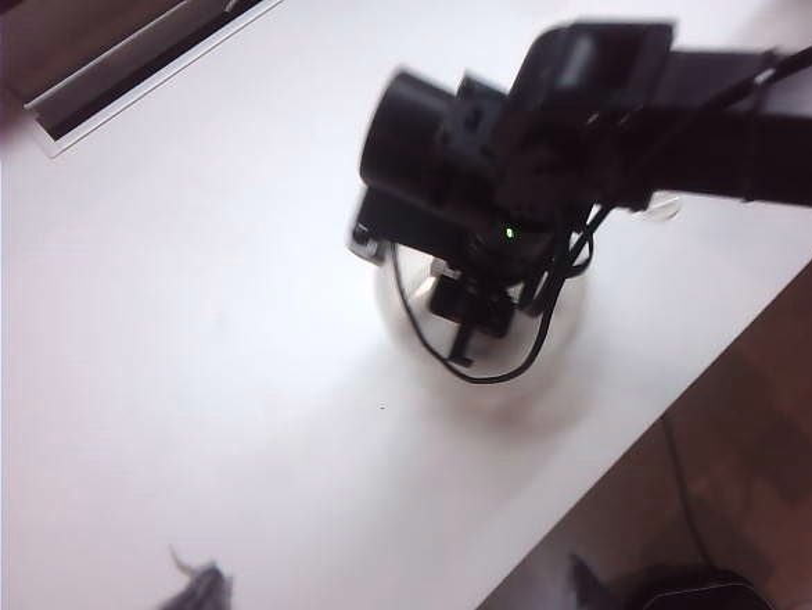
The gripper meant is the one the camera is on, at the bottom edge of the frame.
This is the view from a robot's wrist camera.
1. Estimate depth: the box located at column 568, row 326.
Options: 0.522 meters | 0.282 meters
0.522 meters
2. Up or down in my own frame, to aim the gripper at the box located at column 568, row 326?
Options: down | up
down
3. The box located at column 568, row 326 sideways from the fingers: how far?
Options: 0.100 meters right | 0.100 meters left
0.100 meters right
